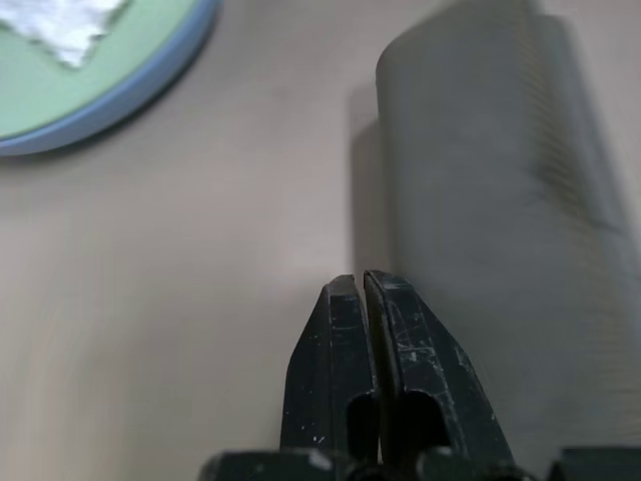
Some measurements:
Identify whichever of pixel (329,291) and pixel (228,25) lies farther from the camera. Pixel (228,25)
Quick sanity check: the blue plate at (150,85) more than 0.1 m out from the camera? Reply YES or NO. YES
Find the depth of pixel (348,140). Approx. 0.190 m
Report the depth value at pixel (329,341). Approx. 0.070 m
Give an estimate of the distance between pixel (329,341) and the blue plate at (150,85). Approx. 0.181 m
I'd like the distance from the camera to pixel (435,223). Approx. 0.107 m
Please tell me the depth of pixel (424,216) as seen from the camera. Approx. 0.109 m
